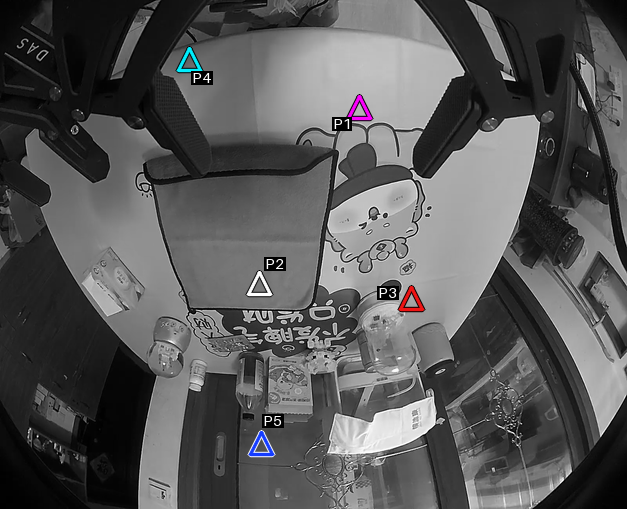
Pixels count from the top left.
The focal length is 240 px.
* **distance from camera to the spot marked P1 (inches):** 11
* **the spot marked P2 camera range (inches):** 18
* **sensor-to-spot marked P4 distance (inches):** 9
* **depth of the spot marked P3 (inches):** 21
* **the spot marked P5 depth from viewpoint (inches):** 22
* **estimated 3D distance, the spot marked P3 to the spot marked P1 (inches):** 17
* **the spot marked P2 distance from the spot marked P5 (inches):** 22
